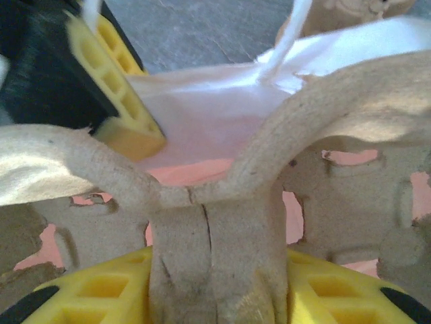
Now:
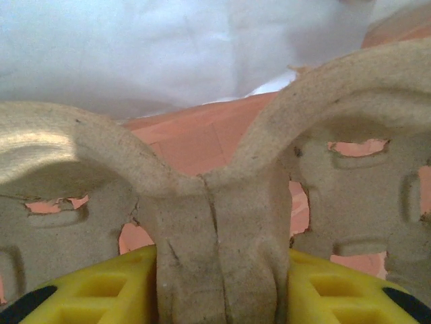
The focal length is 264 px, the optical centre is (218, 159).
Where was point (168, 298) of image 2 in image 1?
moved
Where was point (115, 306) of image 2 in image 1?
on the gripper
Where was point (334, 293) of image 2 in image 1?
on the gripper
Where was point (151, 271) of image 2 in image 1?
on the gripper
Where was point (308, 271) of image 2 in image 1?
on the gripper
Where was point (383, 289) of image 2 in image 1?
on the gripper
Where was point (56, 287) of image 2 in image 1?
on the gripper
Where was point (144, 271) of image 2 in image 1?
on the gripper
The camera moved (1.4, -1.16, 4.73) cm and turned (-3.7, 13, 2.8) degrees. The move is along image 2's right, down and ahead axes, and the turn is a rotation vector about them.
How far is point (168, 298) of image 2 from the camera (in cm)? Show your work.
In image 1: it moved, so can't triangulate
Depth by eye ≈ 6.3 cm
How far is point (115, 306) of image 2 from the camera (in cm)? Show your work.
In image 1: it moves with the camera, so can't triangulate
Depth by eye ≈ 5.7 cm
